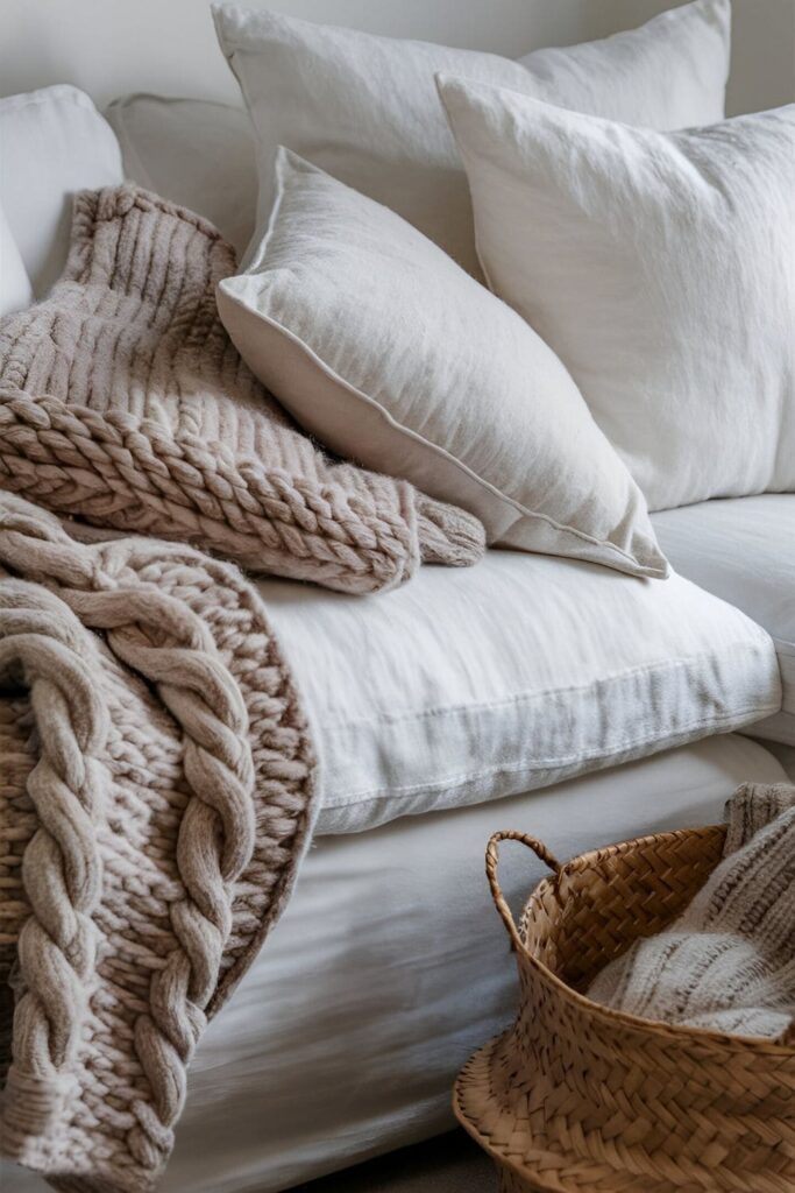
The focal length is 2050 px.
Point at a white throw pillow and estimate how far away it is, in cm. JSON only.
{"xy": [426, 375], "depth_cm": 198.9}
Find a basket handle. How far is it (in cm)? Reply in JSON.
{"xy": [495, 881], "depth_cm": 183.9}
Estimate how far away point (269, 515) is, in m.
1.83
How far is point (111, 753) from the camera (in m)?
1.64
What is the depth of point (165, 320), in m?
2.12
